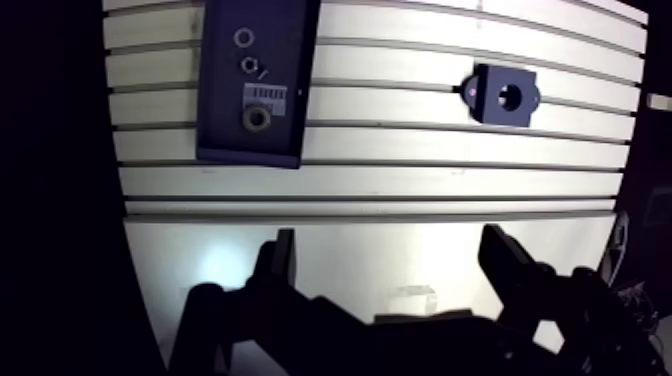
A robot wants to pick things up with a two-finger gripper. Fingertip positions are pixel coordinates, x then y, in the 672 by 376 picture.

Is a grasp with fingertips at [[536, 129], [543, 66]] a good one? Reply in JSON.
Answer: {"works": false, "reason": "slips"}

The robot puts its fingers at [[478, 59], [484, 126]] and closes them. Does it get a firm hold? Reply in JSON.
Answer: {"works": true}

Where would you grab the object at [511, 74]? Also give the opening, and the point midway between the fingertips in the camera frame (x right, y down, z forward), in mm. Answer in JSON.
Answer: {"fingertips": [[498, 127], [505, 60]], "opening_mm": 90, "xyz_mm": [234, -126, 447]}

